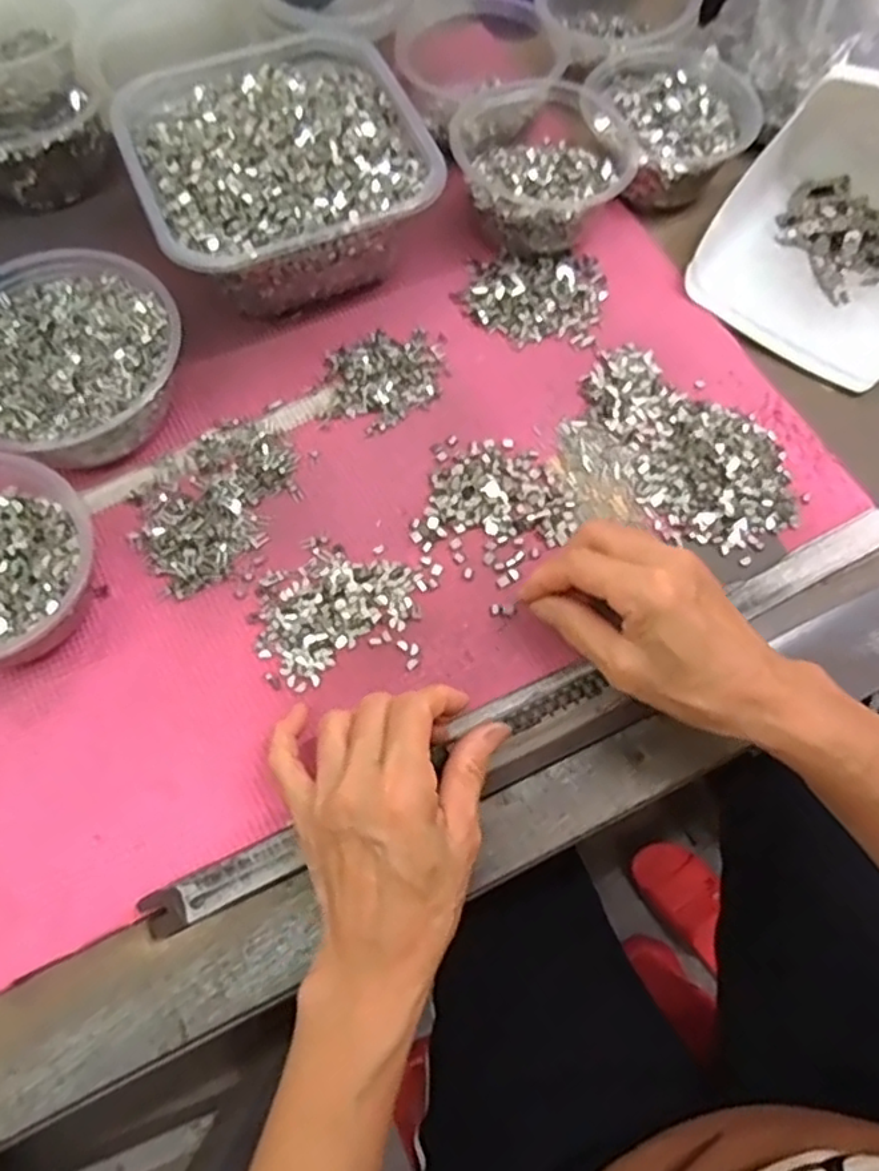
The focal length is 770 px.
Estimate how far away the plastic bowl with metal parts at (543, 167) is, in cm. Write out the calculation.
Endpoints: (451, 154), (639, 154)
Physical size ≈ 12.6 cm
Size in the image = 639 - 451 = 188 px
Distance = focal length · physical size / size in the image = 770 · 12.6 / 188 = 51.6 cm
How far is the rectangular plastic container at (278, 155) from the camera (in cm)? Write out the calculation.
Endpoints: (147, 220), (424, 124)
Physical size ≈ 18.8 cm
Size in the image = √((424 - 147)² + (220 - 124)²) = 293 px
Distance = focal length · physical size / size in the image = 770 · 18.8 / 293 = 49.4 cm
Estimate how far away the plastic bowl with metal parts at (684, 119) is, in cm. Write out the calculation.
Endpoints: (626, 52), (679, 209)
Physical size ≈ 11.7 cm
Size in the image = √((679 - 626)² + (209 - 52)²) = 166 px
Distance = focal length · physical size / size in the image = 770 · 11.7 / 166 = 54.3 cm
